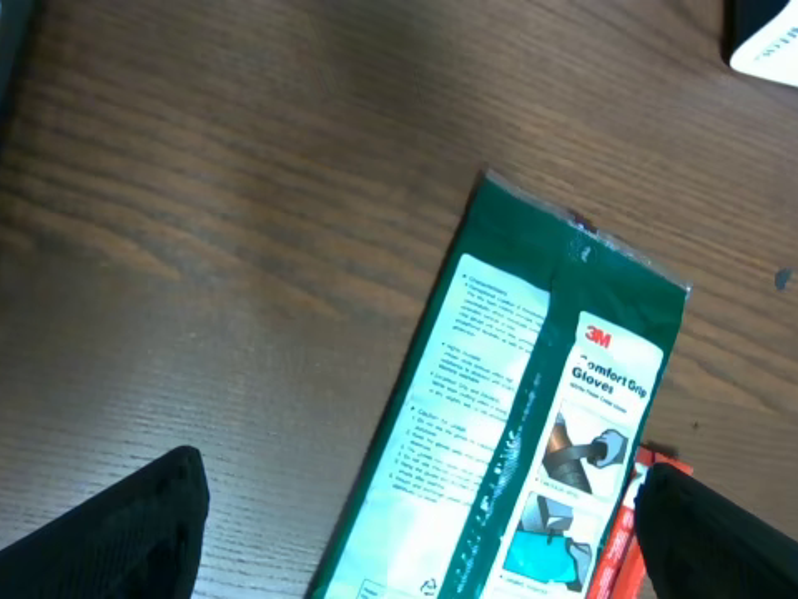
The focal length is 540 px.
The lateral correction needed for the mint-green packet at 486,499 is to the right.
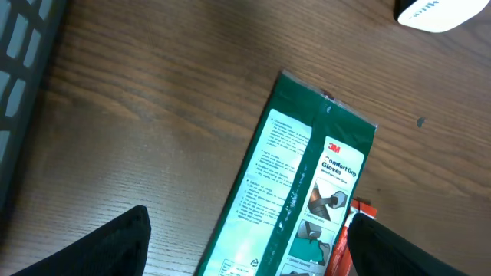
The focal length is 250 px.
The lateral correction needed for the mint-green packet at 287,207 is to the right.
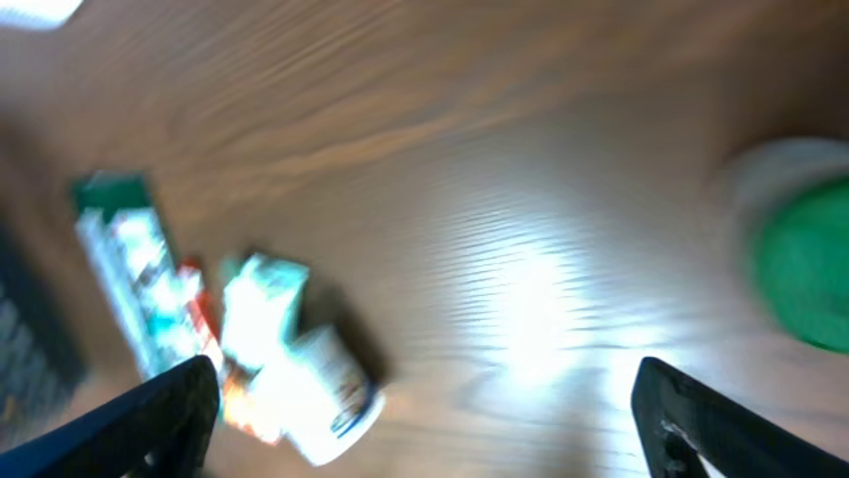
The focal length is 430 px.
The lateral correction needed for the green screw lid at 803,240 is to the right.
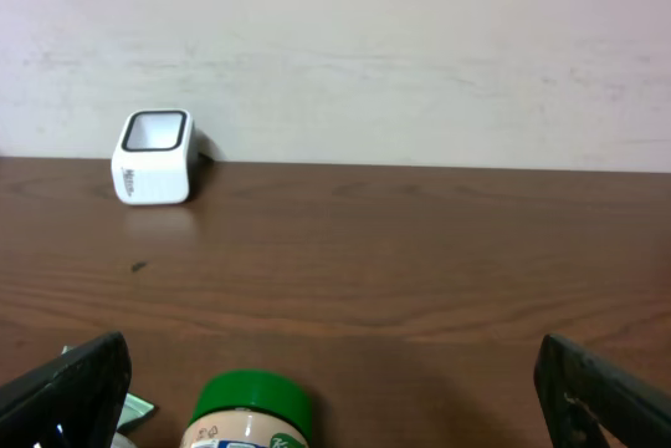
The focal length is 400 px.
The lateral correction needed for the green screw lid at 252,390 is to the left.
